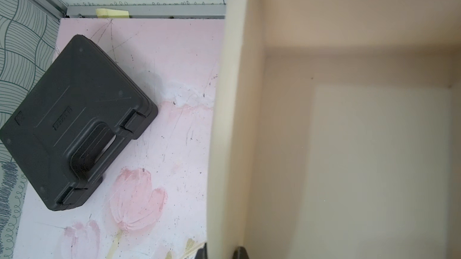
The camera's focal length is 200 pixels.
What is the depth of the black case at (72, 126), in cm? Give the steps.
Physical size ≈ 22.9 cm
Opposite edges: (28, 180), (120, 69)
Size in pixels = sqrt((120 - 28)^2 + (180 - 69)^2) = 144 px
Depth = focal length * physical size / size in pixels = 200 * 22.9 / 144 = 31.8 cm
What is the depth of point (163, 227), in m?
0.35
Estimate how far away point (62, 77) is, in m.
0.34
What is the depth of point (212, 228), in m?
0.07
